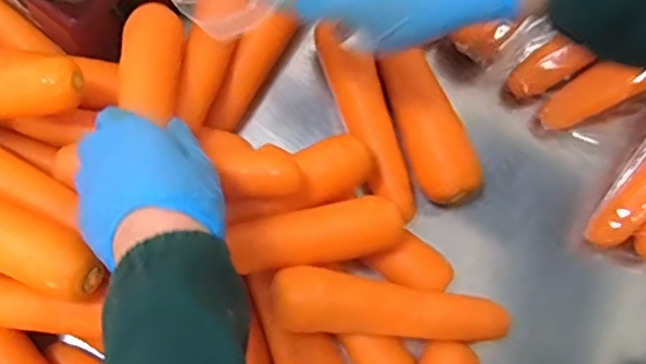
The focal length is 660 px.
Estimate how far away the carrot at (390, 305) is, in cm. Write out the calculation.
Endpoints: (272, 299), (506, 312)
Real size ≈ 16.4 cm
Size in pixels = √((506 − 272)² + (312 − 299)²) = 234 px
Depth = focal length × real size / size in pixels = 660 × 16.4 / 234 = 46.3 cm
